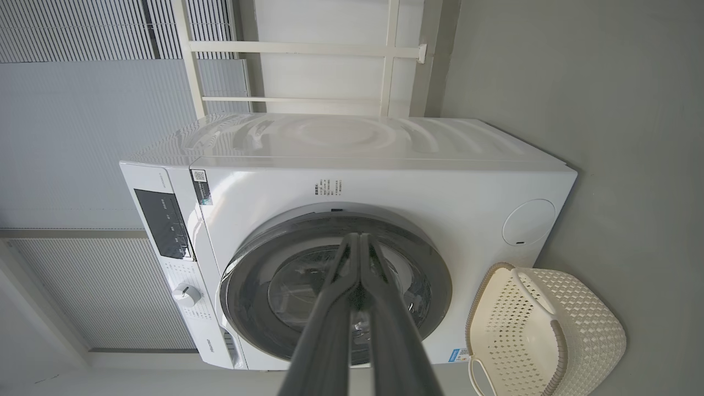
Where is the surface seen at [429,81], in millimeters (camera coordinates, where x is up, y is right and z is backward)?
(450, 299, -1030)

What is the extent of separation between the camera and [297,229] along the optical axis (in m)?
0.434

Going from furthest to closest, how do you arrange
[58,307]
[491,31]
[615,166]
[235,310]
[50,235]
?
[58,307]
[50,235]
[491,31]
[235,310]
[615,166]

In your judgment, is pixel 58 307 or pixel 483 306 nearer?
pixel 483 306

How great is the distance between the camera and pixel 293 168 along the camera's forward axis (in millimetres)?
435

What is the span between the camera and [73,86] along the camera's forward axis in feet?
3.543

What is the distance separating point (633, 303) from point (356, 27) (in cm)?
114.1

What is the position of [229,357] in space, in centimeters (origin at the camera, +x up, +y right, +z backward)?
(-40.0, -30.8, -66.6)

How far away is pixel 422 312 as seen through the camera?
1.822ft

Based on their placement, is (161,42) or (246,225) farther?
(161,42)

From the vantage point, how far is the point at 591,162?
454 millimetres

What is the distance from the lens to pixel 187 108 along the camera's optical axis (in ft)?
3.789

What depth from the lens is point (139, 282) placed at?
62.10 inches

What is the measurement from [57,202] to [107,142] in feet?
1.669

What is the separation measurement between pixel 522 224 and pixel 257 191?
1.592 feet

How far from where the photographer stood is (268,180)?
43.7 cm

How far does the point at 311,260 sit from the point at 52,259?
1.932 metres

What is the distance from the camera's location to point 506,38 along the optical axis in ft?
2.263

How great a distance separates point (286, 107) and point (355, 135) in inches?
27.54

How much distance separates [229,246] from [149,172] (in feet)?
0.587

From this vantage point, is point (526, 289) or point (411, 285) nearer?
point (526, 289)

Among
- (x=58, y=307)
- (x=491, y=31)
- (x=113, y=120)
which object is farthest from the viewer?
(x=58, y=307)

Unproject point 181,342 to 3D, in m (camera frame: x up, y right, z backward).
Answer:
(-1.018, -1.193, -1.848)
